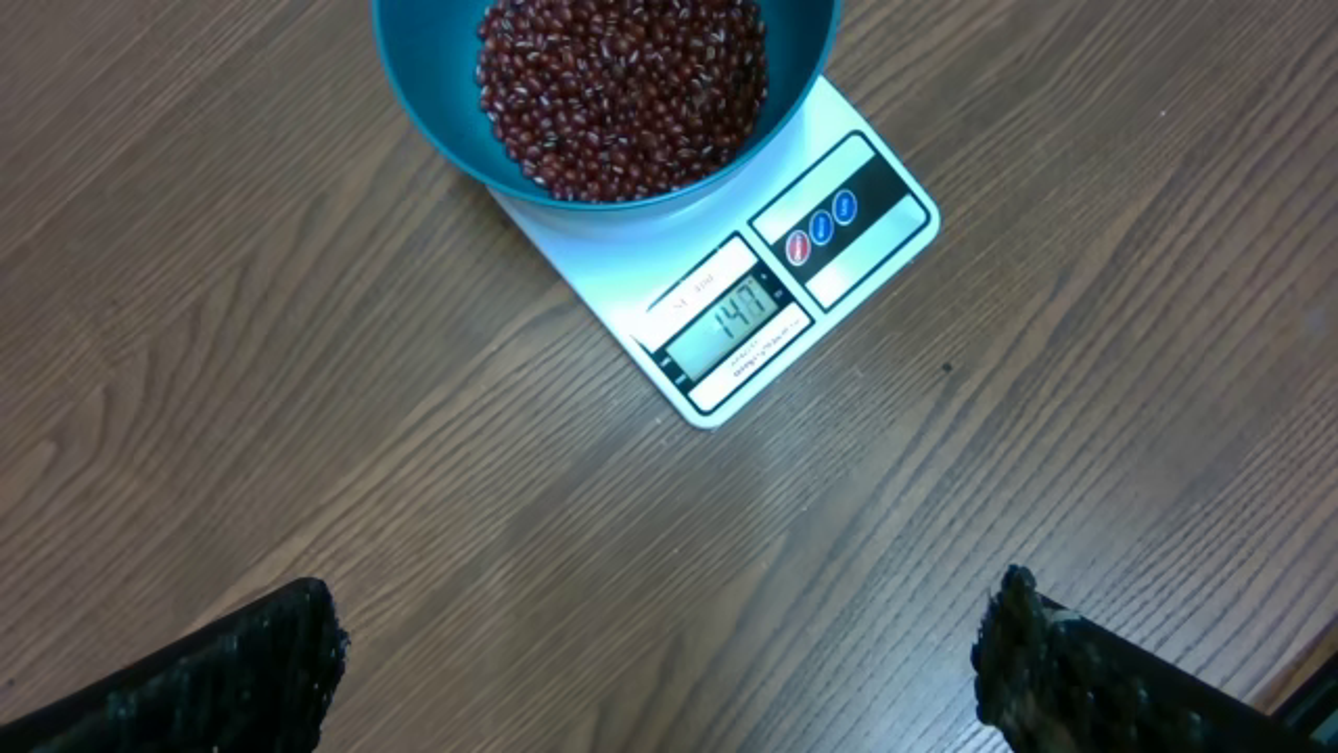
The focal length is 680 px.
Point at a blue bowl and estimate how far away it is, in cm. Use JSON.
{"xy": [429, 42], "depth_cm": 26.8}
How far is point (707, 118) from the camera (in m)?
0.286
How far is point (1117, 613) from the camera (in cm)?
31.0
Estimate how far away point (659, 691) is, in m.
0.317
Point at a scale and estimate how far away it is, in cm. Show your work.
Pixel: (718, 275)
Edge pixels: (600, 318), (849, 104)
Size in the image = √((849 - 600)² + (318 - 104)²) = 328 px
Physical size ≈ 15.2 cm
Distance from the camera = focal length · physical size / size in the image = 680 · 15.2 / 328 = 31.5 cm
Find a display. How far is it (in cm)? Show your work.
Pixel: (741, 312)
Edge pixels: (680, 364), (766, 291)
Size in the image = √((766 - 680)² + (364 - 291)²) = 113 px
Physical size ≈ 5.2 cm
Distance from the camera = focal length · physical size / size in the image = 680 · 5.2 / 113 = 31.3 cm
